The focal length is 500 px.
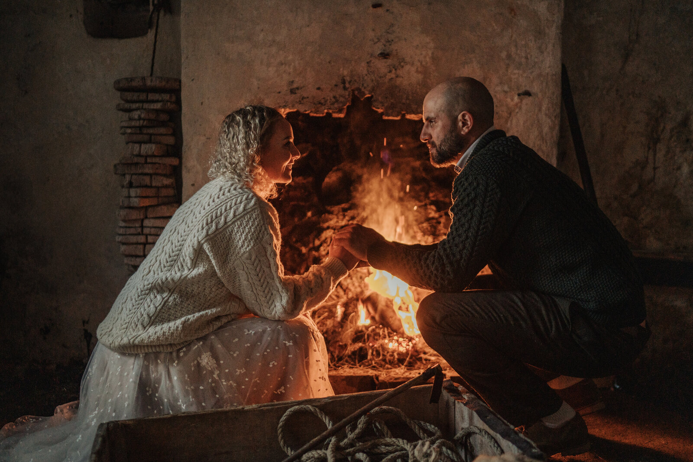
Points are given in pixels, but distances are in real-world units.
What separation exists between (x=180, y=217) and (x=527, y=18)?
2.68 metres

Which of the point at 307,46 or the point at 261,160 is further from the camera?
the point at 307,46

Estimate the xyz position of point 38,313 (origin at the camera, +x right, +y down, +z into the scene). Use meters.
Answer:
(-2.43, 0.65, 3.93)

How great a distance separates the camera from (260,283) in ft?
7.37

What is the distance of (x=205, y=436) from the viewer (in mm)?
1717

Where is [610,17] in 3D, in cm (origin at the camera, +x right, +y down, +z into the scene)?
(205, -167, 388)

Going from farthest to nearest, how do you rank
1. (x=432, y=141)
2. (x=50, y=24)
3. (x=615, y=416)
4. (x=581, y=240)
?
1. (x=50, y=24)
2. (x=615, y=416)
3. (x=432, y=141)
4. (x=581, y=240)

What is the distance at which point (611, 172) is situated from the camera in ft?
13.0

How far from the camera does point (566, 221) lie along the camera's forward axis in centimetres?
222

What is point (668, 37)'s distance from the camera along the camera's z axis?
3.73 meters

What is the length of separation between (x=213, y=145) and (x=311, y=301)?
5.01 feet

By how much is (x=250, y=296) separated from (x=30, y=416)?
1.55m

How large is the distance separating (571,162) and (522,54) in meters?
1.09

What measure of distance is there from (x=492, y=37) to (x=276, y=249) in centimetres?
222

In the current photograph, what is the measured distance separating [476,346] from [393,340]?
1.35 metres

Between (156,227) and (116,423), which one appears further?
(156,227)

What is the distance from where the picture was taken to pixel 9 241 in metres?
3.91

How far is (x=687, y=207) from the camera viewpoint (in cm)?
371

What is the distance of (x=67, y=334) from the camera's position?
3.95 metres

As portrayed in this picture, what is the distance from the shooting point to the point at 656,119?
380cm

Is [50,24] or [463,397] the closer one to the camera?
[463,397]

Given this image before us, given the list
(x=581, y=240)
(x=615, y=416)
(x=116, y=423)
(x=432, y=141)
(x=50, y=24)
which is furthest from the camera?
(x=50, y=24)

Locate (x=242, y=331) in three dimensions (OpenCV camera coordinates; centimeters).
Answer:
(-47, 45, 226)
